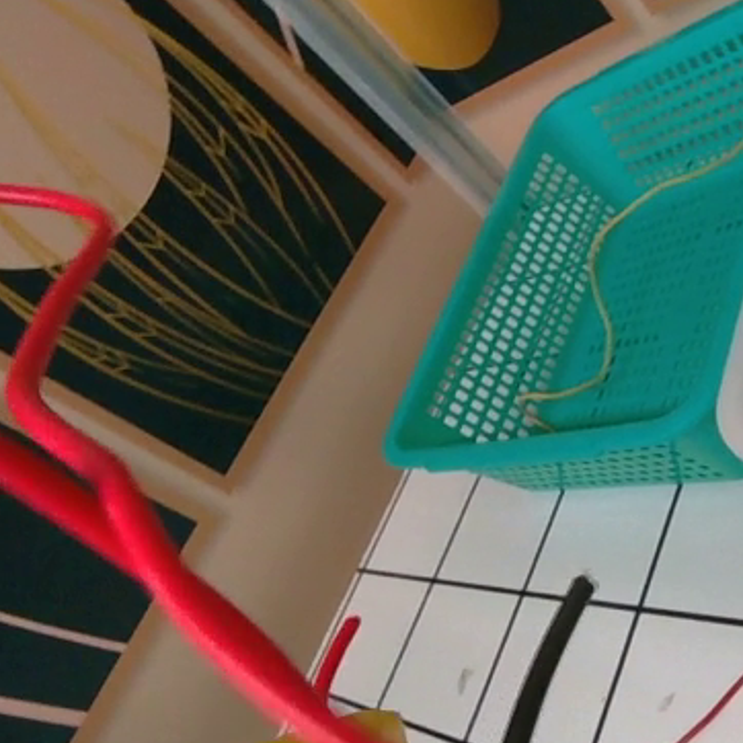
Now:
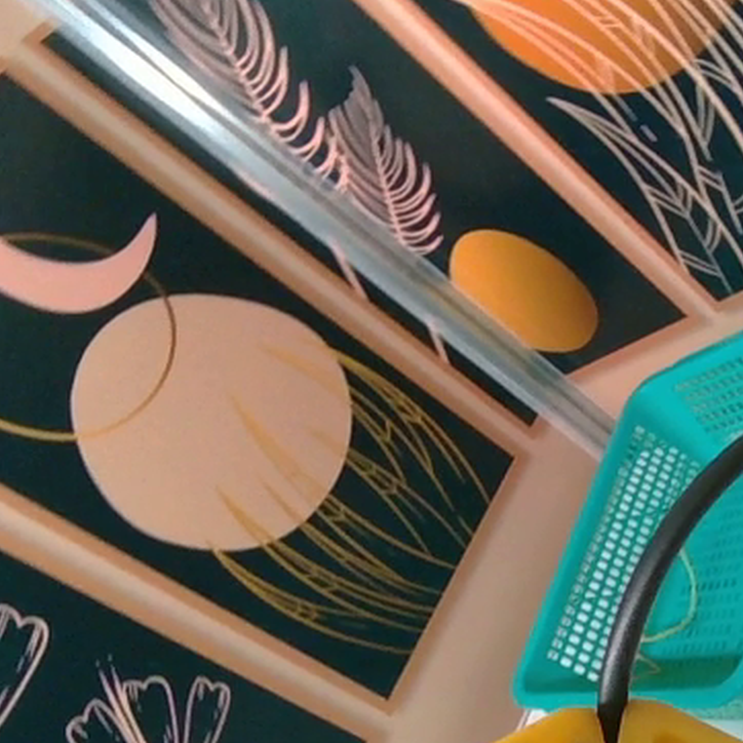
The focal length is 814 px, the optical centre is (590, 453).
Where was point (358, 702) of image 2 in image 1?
[185, 477]
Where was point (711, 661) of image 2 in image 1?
[627, 419]
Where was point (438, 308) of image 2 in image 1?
out of view
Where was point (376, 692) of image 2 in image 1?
[209, 466]
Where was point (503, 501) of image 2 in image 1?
[371, 253]
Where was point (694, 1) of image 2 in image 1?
out of view
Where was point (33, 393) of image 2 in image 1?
out of view
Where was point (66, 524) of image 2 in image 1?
out of view
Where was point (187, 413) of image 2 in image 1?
out of view
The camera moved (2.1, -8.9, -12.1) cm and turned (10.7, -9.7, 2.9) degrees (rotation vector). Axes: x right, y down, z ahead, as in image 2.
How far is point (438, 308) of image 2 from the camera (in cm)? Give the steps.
Match in image 1: out of view, so can't triangulate
Depth by eye ≈ 91.6 cm
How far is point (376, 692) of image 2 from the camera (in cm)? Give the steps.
Match in image 1: (209, 466)
Lens distortion: small
Corrected for the turn = (209, 466) rotated by (-10.7, 9.7, -2.9) degrees = (365, 630)
Shift in y = 630 - 692 = -62 px
Pixels from centre = 630 - 453 = 177 px
Depth = (focal length * move down - pixels from centre * move ahead) / shift = (814 * (-8.9) - 177 * (-12.1)) / (-62) = (-7244.6 - (-2141.7)) / (-62) = -5102.9 / (-62) = 82.3 cm
